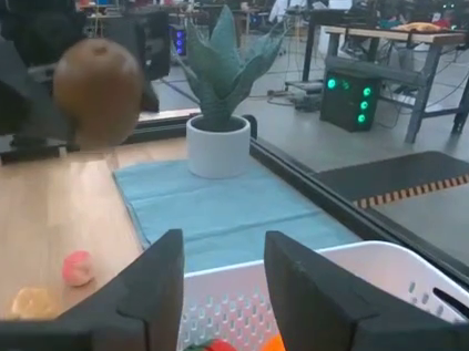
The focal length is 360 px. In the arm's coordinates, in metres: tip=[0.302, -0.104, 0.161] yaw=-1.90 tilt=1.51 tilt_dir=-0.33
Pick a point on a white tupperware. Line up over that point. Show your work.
White tupperware: pixel (386, 266)
Going straight down, the gripper lands: below the image
Offset right in the image ≈ 0.126 m
Offset up in the image ≈ 0.122 m
Image right, in the arm's axes = (cos(yaw), sin(yaw)) = (cos(-1.90), sin(-1.90)) = (-0.323, -0.946)
Image up, in the arm's axes = (-sin(yaw), cos(yaw)) = (0.946, -0.323)
Move = offset right × image right + offset up × image up = 0.126 × (-0.323, -0.946) + 0.122 × (0.946, -0.323) = (0.075, -0.159) m
New position = tip + move = (0.302, -0.104) + (0.075, -0.159) = (0.377, -0.263) m
Length of the move = √(0.075² + (-0.159)²) = 0.176 m
Lined up before moving (within 0.02 m)? 0.176 ≥ 0.02, so no
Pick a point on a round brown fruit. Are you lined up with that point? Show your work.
Round brown fruit: pixel (98, 92)
Going straight down, the gripper lands: below the image
Offset right in the image ≈ -0.062 m
Offset up in the image ≈ 0.112 m
Image right, in the arm's axes = (cos(yaw), sin(yaw)) = (cos(-1.90), sin(-1.90)) = (-0.323, -0.946)
Image up, in the arm's axes = (-sin(yaw), cos(yaw)) = (0.946, -0.323)
Move = offset right × image right + offset up × image up = -0.062 × (-0.323, -0.946) + 0.112 × (0.946, -0.323) = (0.126, 0.022) m
New position = tip + move = (0.302, -0.104) + (0.126, 0.022) = (0.428, -0.082) m
Length of the move = √(0.126² + 0.022²) = 0.128 m
Lined up (within 0.02 m)? 0.128 ≥ 0.02, so no
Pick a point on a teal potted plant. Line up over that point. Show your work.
Teal potted plant: pixel (221, 104)
Going straight down, the gripper lands: below the image
Offset right in the image ≈ 0.029 m
Offset up in the image ≈ 0.436 m
Image right, in the arm's axes = (cos(yaw), sin(yaw)) = (cos(-1.90), sin(-1.90)) = (-0.323, -0.946)
Image up, in the arm's axes = (-sin(yaw), cos(yaw)) = (0.946, -0.323)
Move = offset right × image right + offset up × image up = 0.029 × (-0.323, -0.946) + 0.436 × (0.946, -0.323) = (0.403, -0.168) m
New position = tip + move = (0.302, -0.104) + (0.403, -0.168) = (0.705, -0.272) m
Length of the move = √(0.403² + (-0.168)²) = 0.437 m
Lined up before moving (within 0.02 m)? 0.437 ≥ 0.02, so no
